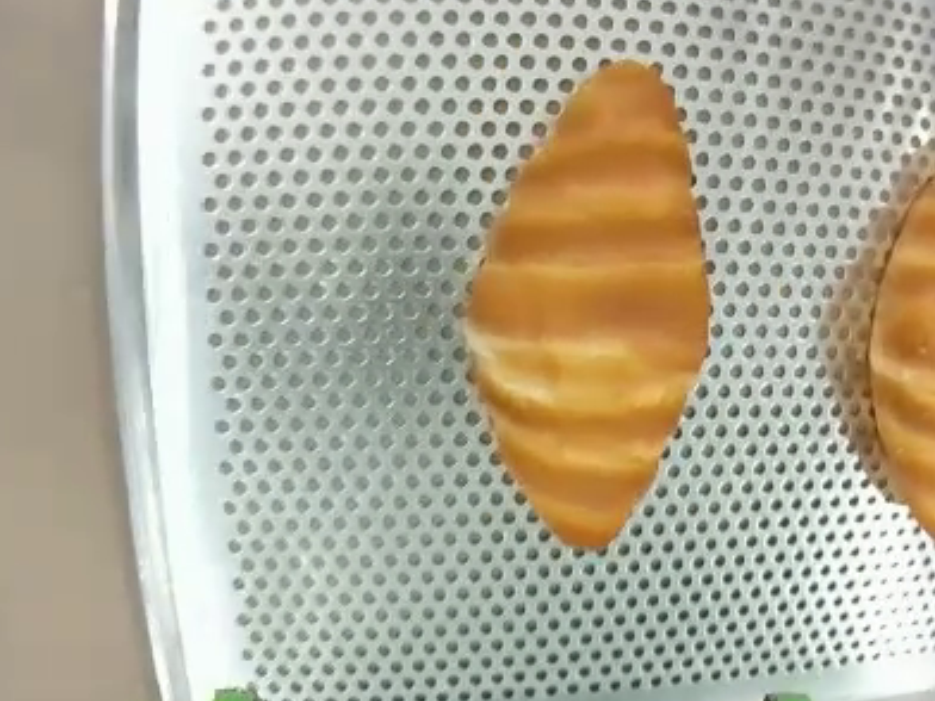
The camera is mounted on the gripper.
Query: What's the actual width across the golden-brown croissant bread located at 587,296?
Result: Something like 7 centimetres.
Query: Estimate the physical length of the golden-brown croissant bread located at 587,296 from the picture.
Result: That's around 13 centimetres.
